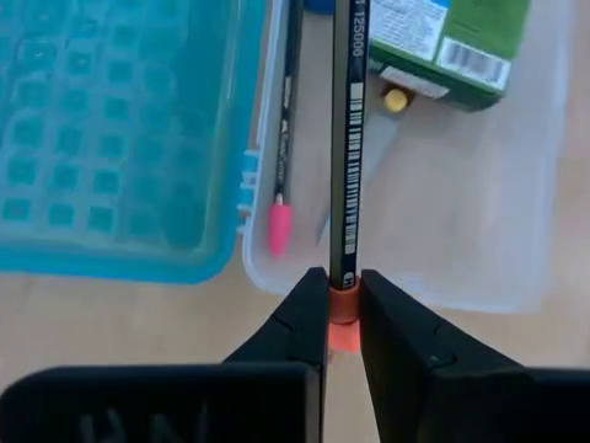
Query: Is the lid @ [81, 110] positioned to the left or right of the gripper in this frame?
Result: For the lid @ [81, 110], it's left.
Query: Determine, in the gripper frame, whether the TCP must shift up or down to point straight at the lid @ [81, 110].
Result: The gripper should go up.
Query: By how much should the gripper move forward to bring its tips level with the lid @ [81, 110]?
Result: 88 millimeters ahead.
